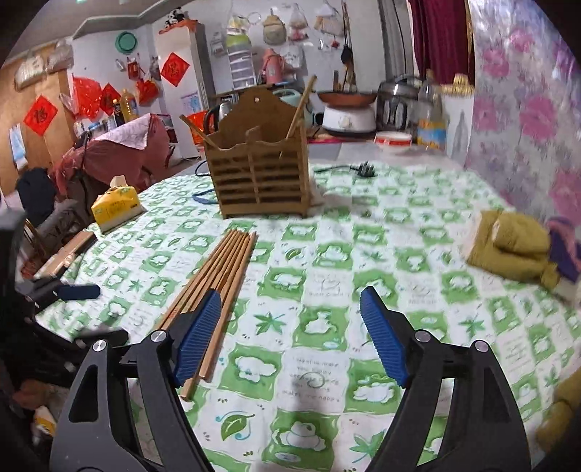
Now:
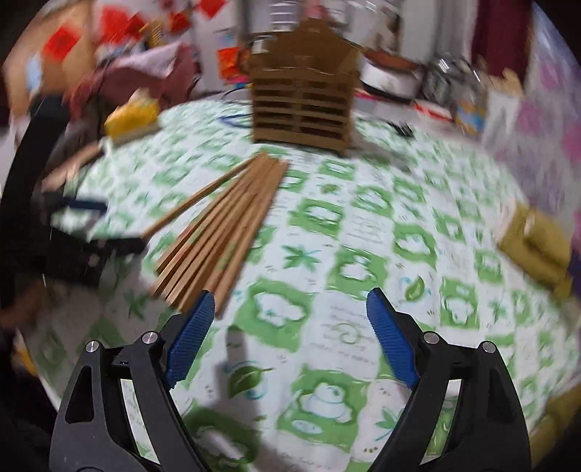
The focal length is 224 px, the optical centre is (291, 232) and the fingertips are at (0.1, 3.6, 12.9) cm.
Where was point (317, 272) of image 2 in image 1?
[284, 333]
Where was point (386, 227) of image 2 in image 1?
[346, 278]
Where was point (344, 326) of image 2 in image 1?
[310, 374]
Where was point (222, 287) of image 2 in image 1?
[207, 356]
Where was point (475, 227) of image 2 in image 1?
[441, 250]
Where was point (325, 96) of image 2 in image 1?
[277, 165]
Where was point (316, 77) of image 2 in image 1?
[266, 149]
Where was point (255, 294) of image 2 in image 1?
[235, 358]
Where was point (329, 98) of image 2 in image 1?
[282, 166]
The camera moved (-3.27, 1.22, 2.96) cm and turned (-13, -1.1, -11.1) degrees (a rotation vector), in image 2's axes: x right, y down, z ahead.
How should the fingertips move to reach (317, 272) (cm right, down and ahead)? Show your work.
Same point in image 1: (284, 333)
Lens distortion: small
Corrected for the turn = (284, 333) rotated by (13, 1.1, 11.1) degrees = (275, 274)
Shift in x = 275 - 317 = -42 px
Pixels from centre = 275 - 291 = -16 px
Depth = (focal length * move right - pixels from centre * move ahead) / shift = (224 * (-3.27) - (-16) * 2.96) / (-42) = (-732.48 - (-47.36)) / (-42) = -685.12 / (-42) = 16.3 cm
Right of the camera = (x - centre x) * depth / focal length = (317 - 291) * 16.3 / 224 = 1.9 cm
Down from the camera = (y - centre y) * depth / focal length = (272 - 232) * 16.3 / 224 = 2.9 cm
Offset = (right, down, depth) - fingertips = (1.9, 2.9, 16.3) - (0.1, 3.6, 12.9) = (1.8, -0.7, 3.4) cm
Would the fingertips close on that exact spot? no
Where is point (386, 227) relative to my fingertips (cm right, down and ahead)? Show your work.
Same point in image 1: (346, 278)
Lens distortion: too large to triangulate
Depth ≈ 18.9 cm
Right of the camera ≈ 8.6 cm
Down from the camera ≈ -0.5 cm
Offset = (right, down, depth) - fingertips = (8.6, -0.5, 18.9) - (0.1, 3.6, 12.9) = (8.5, -4.1, 6.0) cm
Would the fingertips close on that exact spot? no
